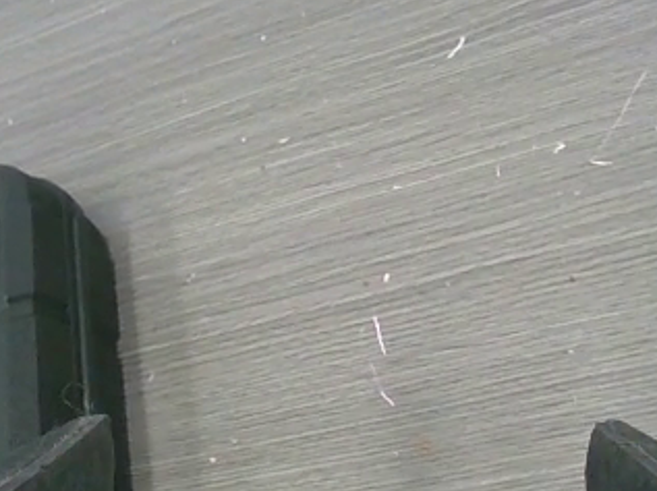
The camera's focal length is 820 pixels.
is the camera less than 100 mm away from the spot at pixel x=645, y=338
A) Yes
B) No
B
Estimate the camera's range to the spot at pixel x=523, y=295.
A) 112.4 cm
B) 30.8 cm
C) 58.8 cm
B
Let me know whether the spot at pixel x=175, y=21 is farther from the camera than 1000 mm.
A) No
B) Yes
A
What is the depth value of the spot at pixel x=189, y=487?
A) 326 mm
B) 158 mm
A
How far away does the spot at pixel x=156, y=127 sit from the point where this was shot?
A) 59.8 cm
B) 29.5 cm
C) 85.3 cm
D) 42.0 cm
D
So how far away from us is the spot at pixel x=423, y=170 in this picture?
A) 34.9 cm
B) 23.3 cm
A
